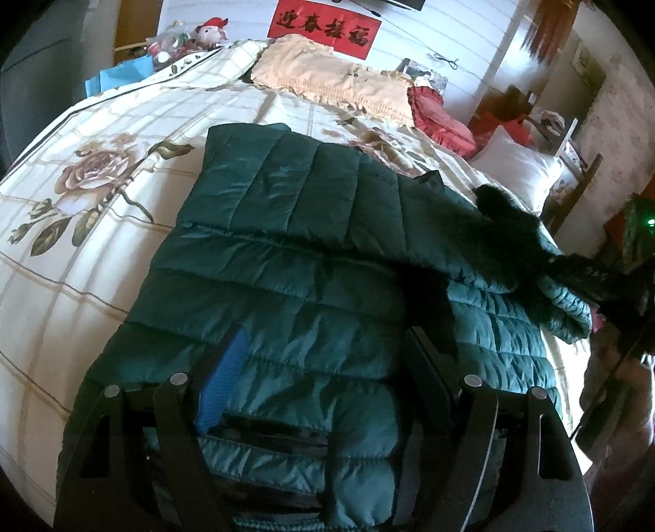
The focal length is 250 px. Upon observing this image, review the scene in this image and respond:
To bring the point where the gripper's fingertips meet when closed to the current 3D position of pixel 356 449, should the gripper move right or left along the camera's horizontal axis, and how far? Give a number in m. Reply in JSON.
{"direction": "right", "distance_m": 0.019}

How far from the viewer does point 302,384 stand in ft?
0.45

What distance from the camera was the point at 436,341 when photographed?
0.592ft

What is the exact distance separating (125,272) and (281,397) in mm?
169

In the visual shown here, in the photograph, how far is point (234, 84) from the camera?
26.68 inches

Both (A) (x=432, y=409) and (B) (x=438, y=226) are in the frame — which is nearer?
(A) (x=432, y=409)

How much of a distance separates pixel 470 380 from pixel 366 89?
1016 mm

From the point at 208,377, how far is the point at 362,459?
100 millimetres

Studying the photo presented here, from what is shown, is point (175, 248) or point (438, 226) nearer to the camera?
point (175, 248)

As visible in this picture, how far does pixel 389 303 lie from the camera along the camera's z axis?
18.9cm

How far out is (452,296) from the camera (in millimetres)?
225

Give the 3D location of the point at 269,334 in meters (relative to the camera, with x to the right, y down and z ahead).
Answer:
(-0.034, 0.041, 0.151)

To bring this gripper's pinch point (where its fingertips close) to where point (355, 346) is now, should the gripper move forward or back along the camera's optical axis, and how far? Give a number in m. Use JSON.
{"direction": "forward", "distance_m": 0.029}

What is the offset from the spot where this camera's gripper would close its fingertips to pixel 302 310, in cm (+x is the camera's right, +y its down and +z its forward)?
(-1.4, -0.6, 3.6)

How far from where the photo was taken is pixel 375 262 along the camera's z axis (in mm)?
211

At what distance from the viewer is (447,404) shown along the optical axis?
6.6 centimetres

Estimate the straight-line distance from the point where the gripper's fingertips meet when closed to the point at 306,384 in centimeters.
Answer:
3.6

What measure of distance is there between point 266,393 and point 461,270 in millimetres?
206

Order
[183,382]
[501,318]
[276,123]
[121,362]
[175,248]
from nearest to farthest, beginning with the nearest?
1. [183,382]
2. [121,362]
3. [175,248]
4. [501,318]
5. [276,123]

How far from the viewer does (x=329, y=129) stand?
0.47m

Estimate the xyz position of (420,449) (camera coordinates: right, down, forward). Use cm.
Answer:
(5.9, 11.1, 11.7)

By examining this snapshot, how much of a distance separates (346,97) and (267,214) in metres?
0.84

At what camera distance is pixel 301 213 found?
202 millimetres

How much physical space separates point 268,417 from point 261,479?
38 millimetres

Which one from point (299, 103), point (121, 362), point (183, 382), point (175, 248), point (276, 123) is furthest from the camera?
point (299, 103)

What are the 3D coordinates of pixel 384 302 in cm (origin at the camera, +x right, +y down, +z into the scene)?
(4.6, 2.7, 18.8)
